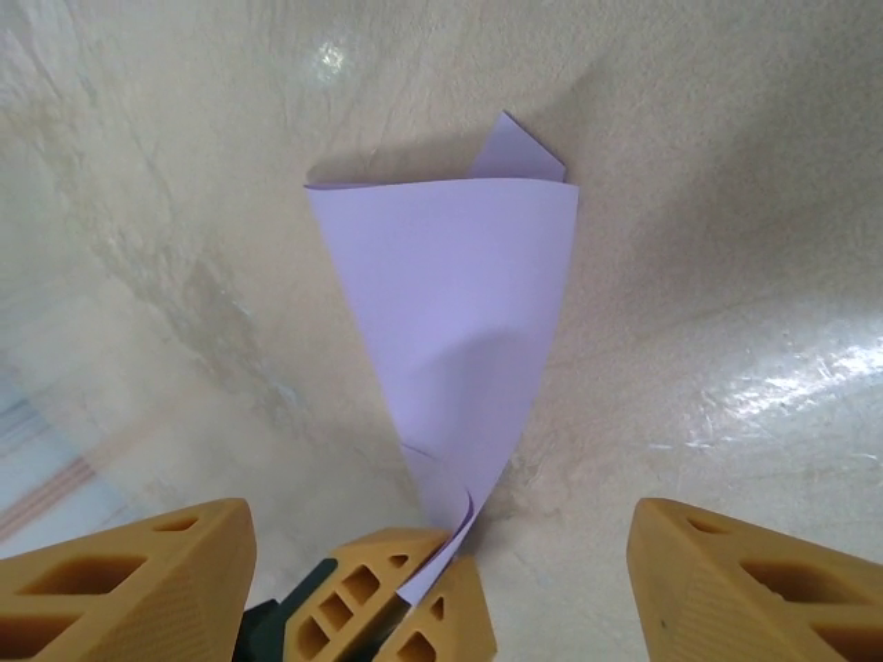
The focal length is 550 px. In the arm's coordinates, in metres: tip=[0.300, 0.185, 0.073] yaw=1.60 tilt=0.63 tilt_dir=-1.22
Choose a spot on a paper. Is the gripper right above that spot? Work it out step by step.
Paper: at (451, 268)
Going straight down, the gripper lands at: (585, 338)
Error right in the image ≈ -0.038 m
Error up in the image ≈ 0.008 m
Image right, in the arm's axes = (cos(yaw), sin(yaw)) = (cos(1.60), sin(1.60)) = (-0.029, 1.000)
Image up, in the arm's axes = (-sin(yaw), cos(yaw)) = (-1.000, -0.029)
Move = error right × image right + error up × image up = -0.038 × (-0.029, 1.000) + 0.008 × (-1.000, -0.029) = (-0.007, -0.038) m
Goal = tip + move = (0.300, 0.185) + (-0.007, -0.038) = (0.293, 0.147) m
Distance to move = √((-0.007)² + (-0.038)²) = 0.039 m
Lined up (within 0.02 m)? 0.039 ≥ 0.02, so no
